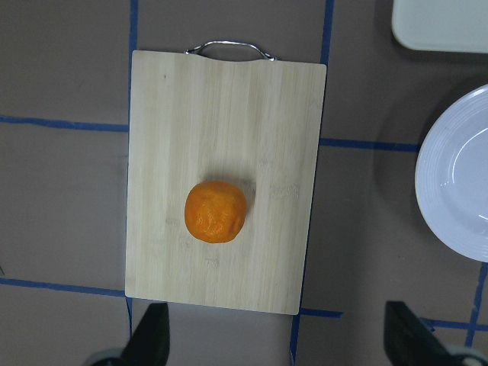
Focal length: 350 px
the orange located at (216, 206) offset left or right of the jaws	left: 44 millimetres
the white round plate located at (451, 171) left-right relation to gripper	right
lens-to-orange located at (216, 206) distance	374 millimetres
gripper approach offset of the white round plate located at (451, 171)	250 millimetres
